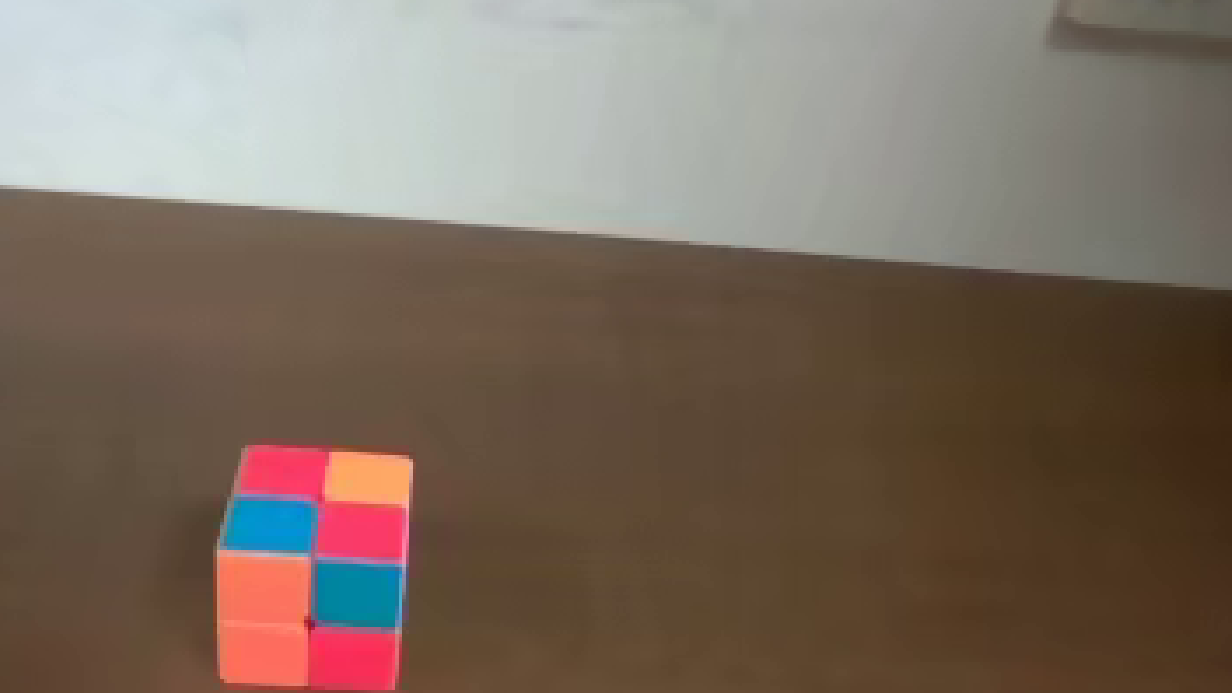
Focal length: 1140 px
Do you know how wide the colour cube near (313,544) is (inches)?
2 in
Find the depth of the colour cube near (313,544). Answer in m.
0.31 m
